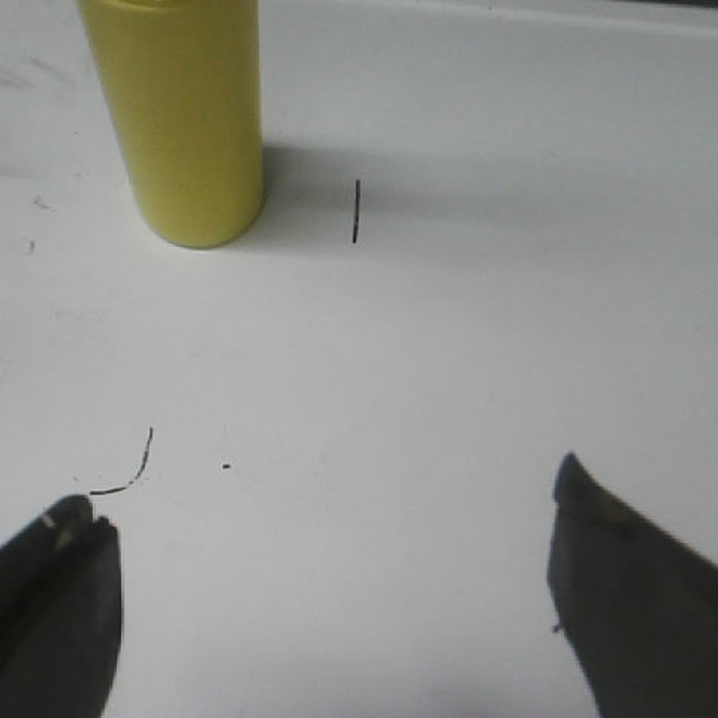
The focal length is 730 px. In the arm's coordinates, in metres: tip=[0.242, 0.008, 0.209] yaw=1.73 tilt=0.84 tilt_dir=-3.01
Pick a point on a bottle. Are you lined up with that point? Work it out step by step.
Bottle: pixel (178, 63)
Going straight down, the gripper lands at: (319, 655)
Gap right in the image: about -0.047 m
Gap up in the image: about 0.172 m
Image right, in the arm's axes = (cos(yaw), sin(yaw)) = (cos(1.73), sin(1.73)) = (-0.159, 0.987)
Image up, in the arm's axes = (-sin(yaw), cos(yaw)) = (-0.987, -0.159)
Move = gap right * image right + gap up * image up = -0.047 * (-0.159, 0.987) + 0.172 * (-0.987, -0.159) = (-0.162, -0.074) m
New position = tip + move = (0.242, 0.008) + (-0.162, -0.074) = (0.080, -0.066) m
Length of the move = sqrt((-0.162)^2 + (-0.074)^2) = 0.178 m
Lined up (within 0.02 m)? 0.178 >= 0.02, so no
